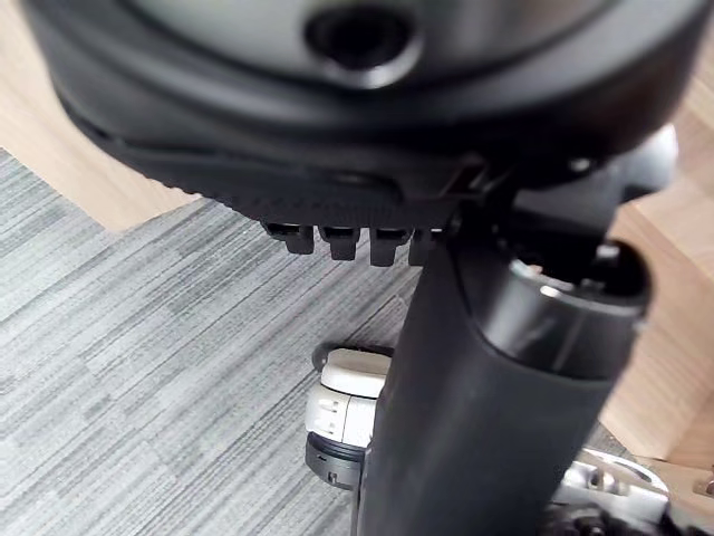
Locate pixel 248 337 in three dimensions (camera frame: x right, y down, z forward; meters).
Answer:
(-0.211, 0.091, 0.574)

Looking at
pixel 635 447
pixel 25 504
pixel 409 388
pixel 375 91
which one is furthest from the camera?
pixel 635 447

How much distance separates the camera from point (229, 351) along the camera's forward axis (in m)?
0.566

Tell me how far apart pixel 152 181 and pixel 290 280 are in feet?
0.827

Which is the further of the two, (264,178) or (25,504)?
(25,504)

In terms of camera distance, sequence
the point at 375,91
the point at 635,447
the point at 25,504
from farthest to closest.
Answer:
1. the point at 635,447
2. the point at 25,504
3. the point at 375,91

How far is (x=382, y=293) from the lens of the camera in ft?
2.030

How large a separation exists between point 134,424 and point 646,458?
0.845 metres

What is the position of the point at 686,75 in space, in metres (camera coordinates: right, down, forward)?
(0.038, -0.025, 0.039)

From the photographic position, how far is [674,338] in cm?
57.1

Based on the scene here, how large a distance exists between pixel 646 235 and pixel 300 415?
692 mm

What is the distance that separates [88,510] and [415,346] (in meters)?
0.675

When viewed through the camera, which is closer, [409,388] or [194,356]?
[409,388]

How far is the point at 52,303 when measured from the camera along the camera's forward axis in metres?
0.528

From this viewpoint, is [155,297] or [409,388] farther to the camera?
[155,297]

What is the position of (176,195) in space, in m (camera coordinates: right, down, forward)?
(-0.311, -0.143, 0.536)

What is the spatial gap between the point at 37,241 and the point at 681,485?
1.082m

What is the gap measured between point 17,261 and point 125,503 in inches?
16.53

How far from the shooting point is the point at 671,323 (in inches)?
22.65

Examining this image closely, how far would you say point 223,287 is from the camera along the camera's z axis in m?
0.585

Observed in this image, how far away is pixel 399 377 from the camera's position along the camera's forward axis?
0.066 meters

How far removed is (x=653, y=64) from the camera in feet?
0.120

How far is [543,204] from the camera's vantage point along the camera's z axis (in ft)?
0.163
